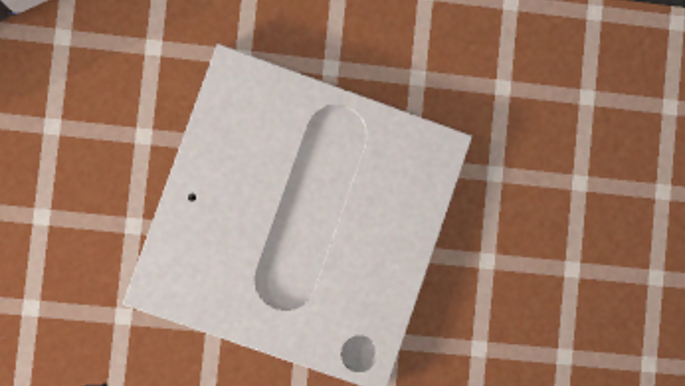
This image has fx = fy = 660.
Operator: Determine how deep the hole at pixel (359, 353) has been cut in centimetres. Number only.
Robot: 0.8
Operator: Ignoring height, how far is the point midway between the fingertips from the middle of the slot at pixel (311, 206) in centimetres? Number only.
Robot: 3.9
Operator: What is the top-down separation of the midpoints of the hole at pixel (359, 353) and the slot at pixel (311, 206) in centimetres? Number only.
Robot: 7.6
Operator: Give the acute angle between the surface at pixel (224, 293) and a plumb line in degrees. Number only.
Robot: 90
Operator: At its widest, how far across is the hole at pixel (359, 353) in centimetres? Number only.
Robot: 1.8
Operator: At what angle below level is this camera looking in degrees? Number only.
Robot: 84
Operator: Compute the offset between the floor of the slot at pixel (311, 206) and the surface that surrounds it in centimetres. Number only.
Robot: 0.5
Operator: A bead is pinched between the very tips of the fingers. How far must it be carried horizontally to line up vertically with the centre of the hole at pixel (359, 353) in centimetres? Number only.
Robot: 4.1
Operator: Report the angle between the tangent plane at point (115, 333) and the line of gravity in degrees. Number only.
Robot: 90
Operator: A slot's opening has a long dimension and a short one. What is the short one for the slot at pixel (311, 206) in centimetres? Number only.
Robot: 3.1
